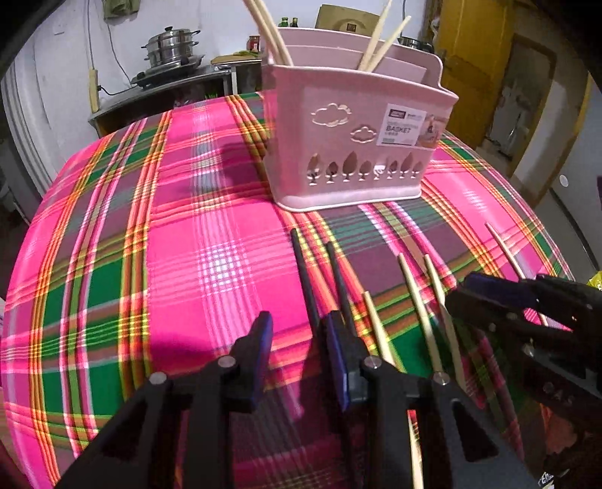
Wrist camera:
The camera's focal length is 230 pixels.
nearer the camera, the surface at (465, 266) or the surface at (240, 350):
surface at (240, 350)
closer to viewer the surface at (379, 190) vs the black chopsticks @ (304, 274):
black chopsticks @ (304, 274)
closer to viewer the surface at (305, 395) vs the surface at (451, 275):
surface at (305, 395)
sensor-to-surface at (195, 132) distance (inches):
10.5
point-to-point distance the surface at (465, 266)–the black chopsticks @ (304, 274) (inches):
5.2
